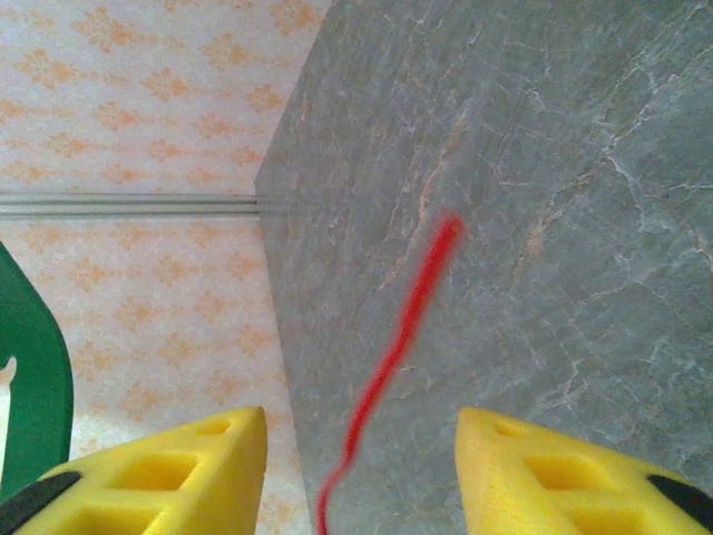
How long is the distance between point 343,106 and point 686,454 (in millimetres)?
403

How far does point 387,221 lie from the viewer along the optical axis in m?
0.399

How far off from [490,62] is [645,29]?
9.6cm

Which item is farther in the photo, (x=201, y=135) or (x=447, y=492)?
(x=201, y=135)

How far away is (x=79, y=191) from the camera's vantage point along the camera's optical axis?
2.333 ft

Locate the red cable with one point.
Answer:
[406,327]

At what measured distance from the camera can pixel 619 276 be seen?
0.210 meters

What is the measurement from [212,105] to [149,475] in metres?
0.601

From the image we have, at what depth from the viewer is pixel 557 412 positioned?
24.7cm

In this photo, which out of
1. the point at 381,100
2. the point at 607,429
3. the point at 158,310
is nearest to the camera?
the point at 607,429

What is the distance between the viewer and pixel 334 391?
0.531 metres

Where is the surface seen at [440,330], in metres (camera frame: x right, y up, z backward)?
(0.062, -0.052, -0.338)

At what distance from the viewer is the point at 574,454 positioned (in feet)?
0.233

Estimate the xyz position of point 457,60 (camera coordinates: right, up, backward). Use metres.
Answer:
(0.067, 0.141, -0.302)

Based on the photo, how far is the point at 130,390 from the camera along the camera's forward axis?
2.210 ft

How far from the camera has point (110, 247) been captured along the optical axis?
0.734m

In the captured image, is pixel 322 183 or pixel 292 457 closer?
pixel 322 183

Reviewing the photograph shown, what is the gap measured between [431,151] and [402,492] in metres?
0.307
